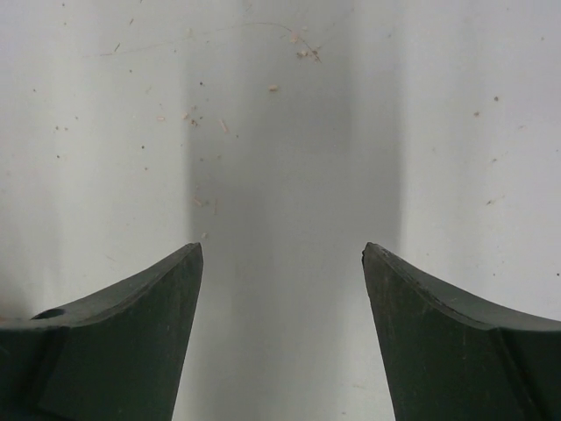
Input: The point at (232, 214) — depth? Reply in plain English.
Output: The depth is 237 millimetres.
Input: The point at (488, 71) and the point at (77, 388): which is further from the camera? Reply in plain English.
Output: the point at (488, 71)
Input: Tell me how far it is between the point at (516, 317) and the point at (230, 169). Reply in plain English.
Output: 192 millimetres
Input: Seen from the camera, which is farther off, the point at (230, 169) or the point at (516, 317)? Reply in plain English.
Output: The point at (230, 169), it's more distant.
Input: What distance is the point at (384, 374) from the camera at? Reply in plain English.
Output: I'd say 222 millimetres.
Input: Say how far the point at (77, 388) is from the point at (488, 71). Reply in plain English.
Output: Just about 243 millimetres.
